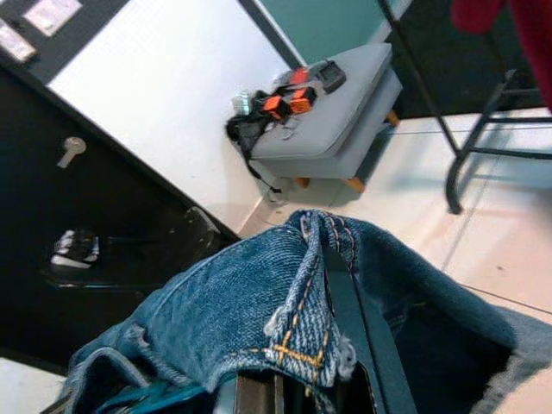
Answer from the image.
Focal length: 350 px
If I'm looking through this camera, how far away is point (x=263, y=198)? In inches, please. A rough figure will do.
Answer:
61 in
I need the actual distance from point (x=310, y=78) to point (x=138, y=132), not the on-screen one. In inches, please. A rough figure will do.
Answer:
26 in
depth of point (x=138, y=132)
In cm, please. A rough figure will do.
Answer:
126 cm
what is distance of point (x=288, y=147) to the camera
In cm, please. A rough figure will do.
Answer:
119 cm
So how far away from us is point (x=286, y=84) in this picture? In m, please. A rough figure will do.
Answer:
1.42 m
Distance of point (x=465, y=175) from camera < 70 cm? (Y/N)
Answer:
N
